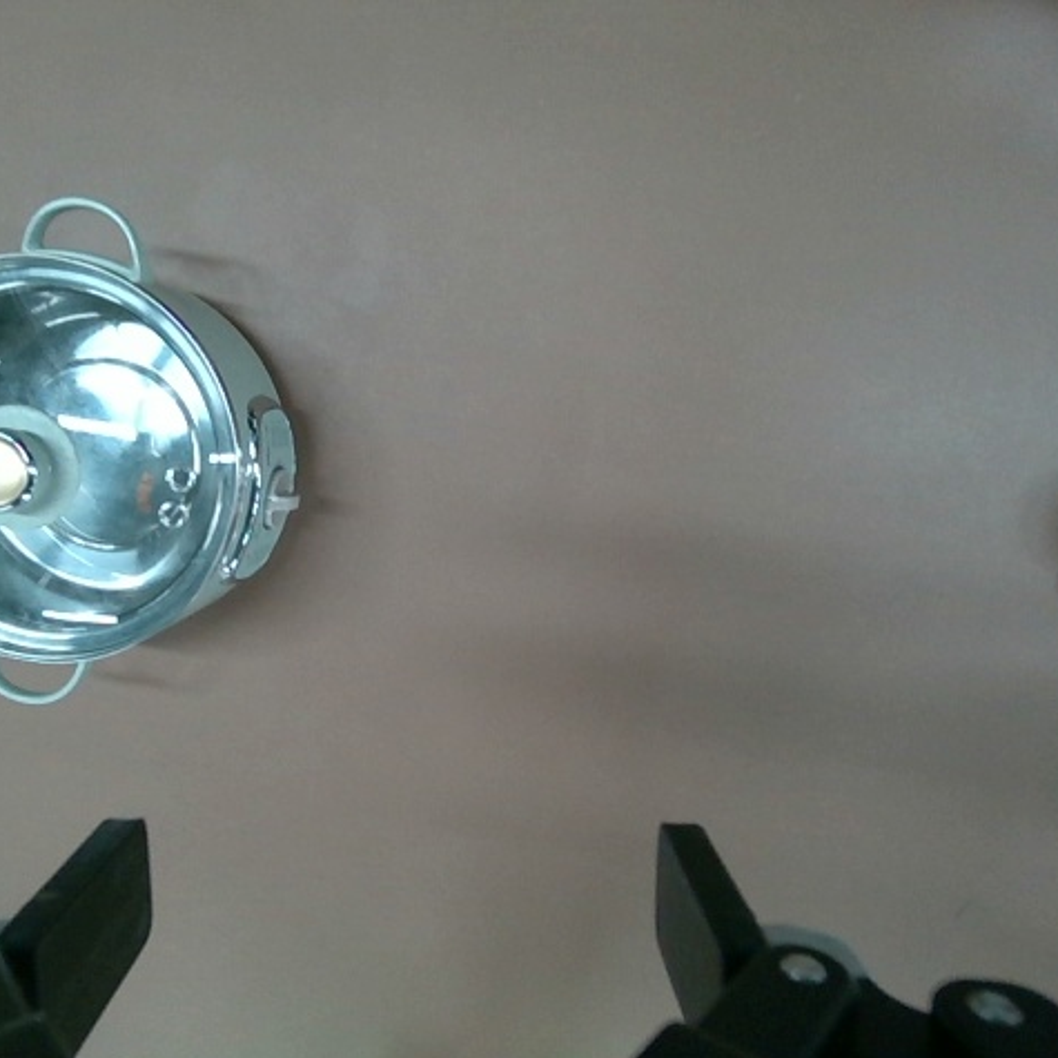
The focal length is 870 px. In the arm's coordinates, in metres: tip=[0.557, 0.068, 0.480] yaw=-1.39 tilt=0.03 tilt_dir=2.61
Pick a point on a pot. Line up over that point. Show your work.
Pot: pixel (65, 451)
Going straight down, the gripper lands at: (457, 554)
Error right in the picture ≈ -0.213 m
Error up in the picture ≈ 0.083 m
Picture right, in the arm's axes = (cos(yaw), sin(yaw)) = (cos(-1.39), sin(-1.39)) = (0.180, -0.984)
Picture up, in the arm's axes = (-sin(yaw), cos(yaw)) = (0.984, 0.180)
Move = error right × picture right + error up × picture up = -0.213 × (0.180, -0.984) + 0.083 × (0.984, 0.180) = (0.043, 0.225) m
Target = tip + move = (0.557, 0.068) + (0.043, 0.225) = (0.600, 0.293) m
Length of the move = √(0.043² + 0.225²) = 0.229 m
Lined up before the move (within 0.02 m)? 0.229 ≥ 0.02, so no
